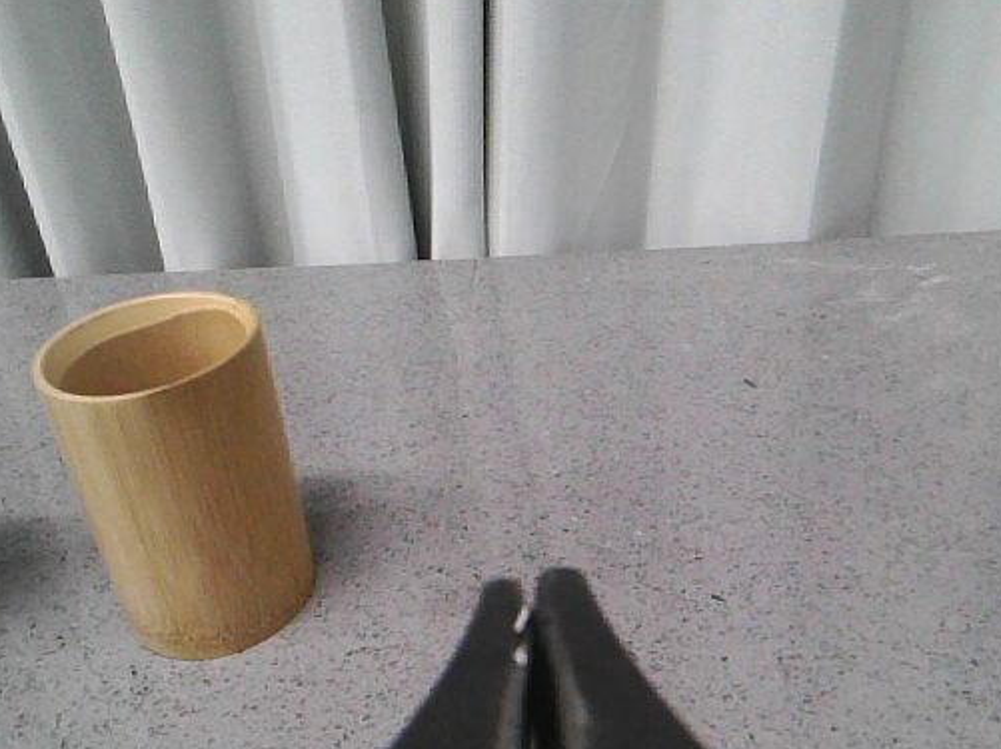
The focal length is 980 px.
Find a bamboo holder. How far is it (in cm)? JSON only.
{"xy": [202, 592], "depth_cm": 38.2}
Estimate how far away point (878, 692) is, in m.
0.371
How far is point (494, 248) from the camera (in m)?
0.730
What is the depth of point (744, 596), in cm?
41.7
